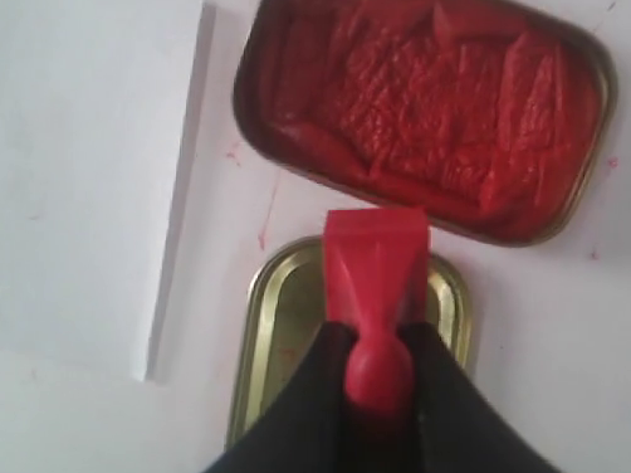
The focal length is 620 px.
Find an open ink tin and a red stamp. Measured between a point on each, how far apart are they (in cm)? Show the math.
Open ink tin: at (427, 98), depth: about 23.5 cm
Red stamp: at (375, 254), depth: about 11.6 cm
Offset in the image plane: about 5.9 cm
Depth offset = 23.5 - 11.6 = 11.9 cm
Straight-line distance = sqrt(offset in the image plane^2 + depth offset^2) = sqrt(5.9^2 + 11.9^2) = 13.3 cm
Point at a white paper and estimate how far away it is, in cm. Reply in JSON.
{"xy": [77, 161], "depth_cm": 23.5}
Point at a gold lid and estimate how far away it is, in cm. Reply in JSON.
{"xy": [267, 323], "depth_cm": 23.7}
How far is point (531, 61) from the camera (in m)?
0.23
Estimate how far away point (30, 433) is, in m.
0.23
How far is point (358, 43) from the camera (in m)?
0.23
